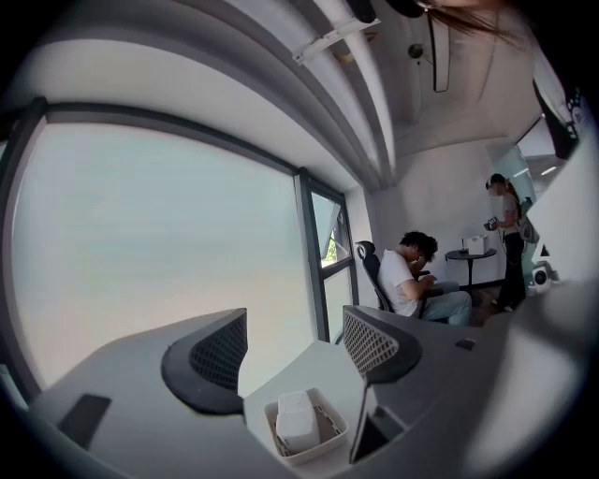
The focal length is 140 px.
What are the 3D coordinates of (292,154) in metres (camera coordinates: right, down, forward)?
(-0.027, -0.589, 0.891)

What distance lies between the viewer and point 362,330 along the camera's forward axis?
0.255 feet

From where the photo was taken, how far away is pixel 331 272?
1.262m

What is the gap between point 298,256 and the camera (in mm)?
1012

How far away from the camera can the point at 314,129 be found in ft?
2.578

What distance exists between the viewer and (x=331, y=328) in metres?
1.254

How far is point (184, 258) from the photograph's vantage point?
46.4cm

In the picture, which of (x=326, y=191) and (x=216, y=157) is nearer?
(x=216, y=157)

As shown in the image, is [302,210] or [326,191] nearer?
[302,210]

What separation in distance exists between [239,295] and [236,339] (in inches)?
24.09

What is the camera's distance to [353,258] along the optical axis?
1.675 metres

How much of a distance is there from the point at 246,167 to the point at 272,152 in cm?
22.1

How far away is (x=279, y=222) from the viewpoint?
918 millimetres

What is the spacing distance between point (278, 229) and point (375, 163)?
4.547ft

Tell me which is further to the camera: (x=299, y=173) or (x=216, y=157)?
(x=299, y=173)

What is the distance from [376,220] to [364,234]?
905 millimetres

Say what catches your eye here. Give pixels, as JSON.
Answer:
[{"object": "container", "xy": [327, 441]}]

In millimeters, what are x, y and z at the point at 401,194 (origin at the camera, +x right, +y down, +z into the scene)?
(1782, -778, 2023)
